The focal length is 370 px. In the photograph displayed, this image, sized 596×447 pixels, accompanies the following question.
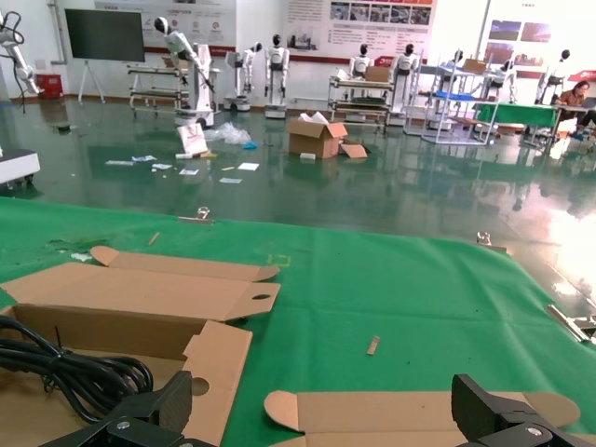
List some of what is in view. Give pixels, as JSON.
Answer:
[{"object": "cord", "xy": [74, 368]}]

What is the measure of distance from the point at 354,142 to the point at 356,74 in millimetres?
1656

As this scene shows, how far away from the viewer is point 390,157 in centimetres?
430.0

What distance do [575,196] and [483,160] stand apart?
3.621 ft

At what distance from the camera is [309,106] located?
6.036 metres

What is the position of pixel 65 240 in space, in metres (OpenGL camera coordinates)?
(-0.413, -0.026, -0.637)

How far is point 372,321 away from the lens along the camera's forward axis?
49.1 cm

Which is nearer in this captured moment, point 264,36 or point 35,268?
point 35,268

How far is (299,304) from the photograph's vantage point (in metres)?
0.517

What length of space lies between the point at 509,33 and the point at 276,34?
11.028 feet

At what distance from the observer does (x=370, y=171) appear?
382.4cm

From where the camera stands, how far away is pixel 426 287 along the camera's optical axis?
0.572 m

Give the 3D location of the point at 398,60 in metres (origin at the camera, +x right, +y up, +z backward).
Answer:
(1.395, 2.348, -5.160)

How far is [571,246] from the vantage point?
2421 mm

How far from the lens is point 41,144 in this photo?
383.6 centimetres

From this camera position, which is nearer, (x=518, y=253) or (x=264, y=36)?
(x=518, y=253)

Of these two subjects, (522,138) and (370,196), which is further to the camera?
(522,138)

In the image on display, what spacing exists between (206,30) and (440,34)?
3594 mm
